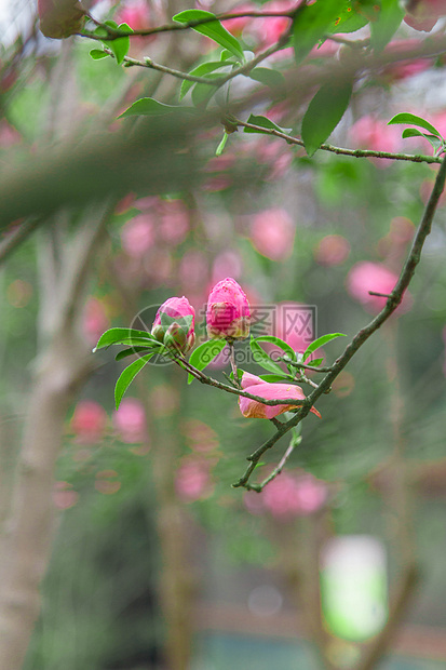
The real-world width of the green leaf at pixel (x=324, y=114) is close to 2.4 cm.
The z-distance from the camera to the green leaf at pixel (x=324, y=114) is 63.7 cm.
